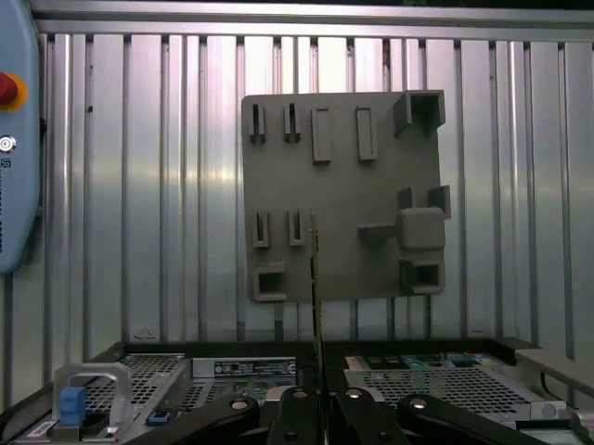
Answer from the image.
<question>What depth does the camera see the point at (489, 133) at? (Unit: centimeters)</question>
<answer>40.1 cm.</answer>
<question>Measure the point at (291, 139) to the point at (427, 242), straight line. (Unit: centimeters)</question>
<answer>19.2 cm.</answer>
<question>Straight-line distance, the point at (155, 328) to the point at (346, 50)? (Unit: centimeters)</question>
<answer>36.0 cm.</answer>
